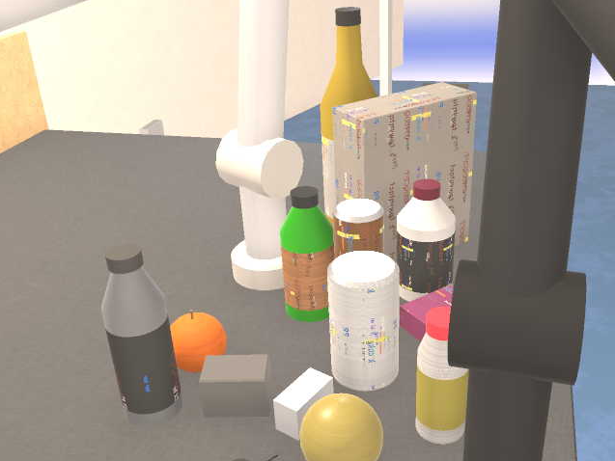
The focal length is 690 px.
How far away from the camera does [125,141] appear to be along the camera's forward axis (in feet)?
4.452

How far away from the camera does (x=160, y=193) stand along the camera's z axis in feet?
3.662

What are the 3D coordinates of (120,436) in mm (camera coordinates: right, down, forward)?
(-169, 186, 624)

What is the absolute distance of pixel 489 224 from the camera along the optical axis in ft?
1.286

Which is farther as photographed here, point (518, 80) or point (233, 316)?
point (233, 316)

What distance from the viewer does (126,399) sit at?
62.5cm

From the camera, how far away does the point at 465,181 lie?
0.870m

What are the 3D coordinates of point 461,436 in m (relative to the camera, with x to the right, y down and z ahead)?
(0.135, 0.180, 0.601)

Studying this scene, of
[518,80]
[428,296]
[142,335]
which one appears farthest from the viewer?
[428,296]

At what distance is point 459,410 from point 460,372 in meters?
0.040

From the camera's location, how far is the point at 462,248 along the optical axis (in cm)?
90.1

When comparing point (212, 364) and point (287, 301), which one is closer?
point (212, 364)

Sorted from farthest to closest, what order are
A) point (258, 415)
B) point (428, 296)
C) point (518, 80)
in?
point (428, 296) > point (258, 415) > point (518, 80)

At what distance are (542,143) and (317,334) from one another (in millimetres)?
429

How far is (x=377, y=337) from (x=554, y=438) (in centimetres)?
17.3

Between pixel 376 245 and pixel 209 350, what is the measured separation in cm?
19.8

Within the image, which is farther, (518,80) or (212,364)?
(212,364)

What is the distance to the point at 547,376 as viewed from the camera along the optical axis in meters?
0.390

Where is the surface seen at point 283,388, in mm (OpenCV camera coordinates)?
(-23, 153, 671)

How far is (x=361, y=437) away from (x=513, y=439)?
0.466ft

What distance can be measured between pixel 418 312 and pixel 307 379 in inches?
6.28

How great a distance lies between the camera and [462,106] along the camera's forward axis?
0.820 metres

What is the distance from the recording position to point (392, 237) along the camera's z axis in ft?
2.756
